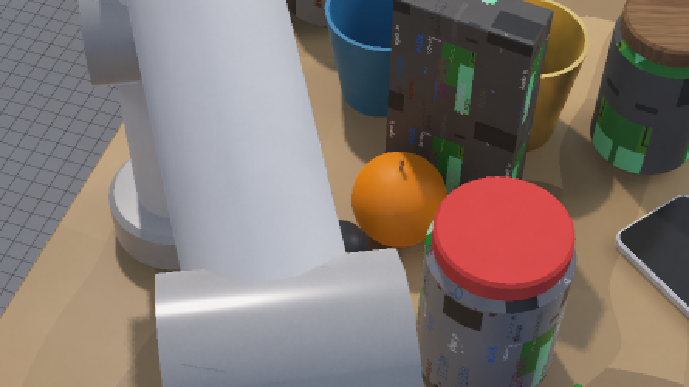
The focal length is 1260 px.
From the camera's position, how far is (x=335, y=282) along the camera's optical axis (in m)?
0.368

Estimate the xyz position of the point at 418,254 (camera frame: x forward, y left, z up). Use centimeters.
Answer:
(84.2, -5.0, -4.1)

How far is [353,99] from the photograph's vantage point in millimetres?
917

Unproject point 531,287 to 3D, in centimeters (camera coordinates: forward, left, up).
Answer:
(67.5, -10.1, -5.0)

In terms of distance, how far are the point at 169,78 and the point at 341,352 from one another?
0.343ft

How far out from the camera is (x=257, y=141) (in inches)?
15.16

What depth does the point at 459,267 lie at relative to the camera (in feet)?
2.229

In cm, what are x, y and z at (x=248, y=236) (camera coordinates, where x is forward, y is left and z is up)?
(37.4, 2.8, -1.3)

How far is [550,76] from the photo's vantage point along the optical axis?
0.830 metres

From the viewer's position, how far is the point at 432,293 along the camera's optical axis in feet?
2.331

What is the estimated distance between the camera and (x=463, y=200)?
71.0 cm

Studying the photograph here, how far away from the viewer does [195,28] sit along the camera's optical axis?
397 millimetres

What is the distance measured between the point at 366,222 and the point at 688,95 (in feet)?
0.747

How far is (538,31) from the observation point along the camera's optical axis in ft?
2.445
